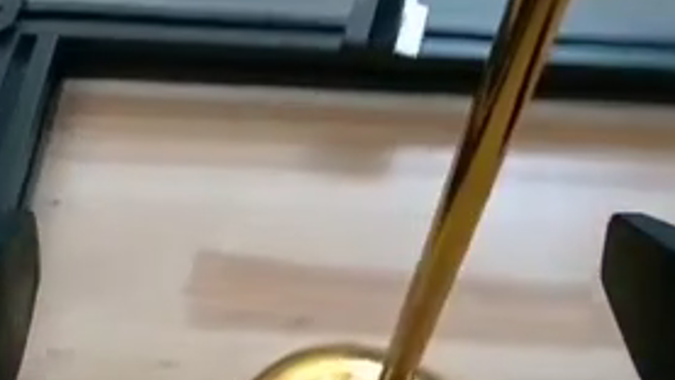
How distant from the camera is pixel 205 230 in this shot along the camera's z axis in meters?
0.256

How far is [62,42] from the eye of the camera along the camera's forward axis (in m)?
0.271

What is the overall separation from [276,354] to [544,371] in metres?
0.077

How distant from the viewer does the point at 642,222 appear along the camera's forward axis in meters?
0.105

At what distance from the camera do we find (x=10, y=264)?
0.094 meters

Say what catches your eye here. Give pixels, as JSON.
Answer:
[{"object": "slim gold candle stick holder", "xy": [449, 237]}]

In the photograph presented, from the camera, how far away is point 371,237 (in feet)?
0.859

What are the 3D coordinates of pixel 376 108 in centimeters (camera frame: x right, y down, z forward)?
(1.4, -3.1, 30.0)

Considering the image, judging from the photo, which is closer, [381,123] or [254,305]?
[254,305]

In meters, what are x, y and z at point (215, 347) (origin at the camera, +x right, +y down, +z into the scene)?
(-0.036, 0.045, 0.230)

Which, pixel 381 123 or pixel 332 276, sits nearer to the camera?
pixel 332 276

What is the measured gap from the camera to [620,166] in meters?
0.294

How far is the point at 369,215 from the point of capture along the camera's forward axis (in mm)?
268

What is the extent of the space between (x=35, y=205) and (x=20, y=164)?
1.6cm

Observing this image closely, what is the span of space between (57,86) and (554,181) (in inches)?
7.12

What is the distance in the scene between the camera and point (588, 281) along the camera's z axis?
0.857 ft

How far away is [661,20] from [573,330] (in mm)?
1773
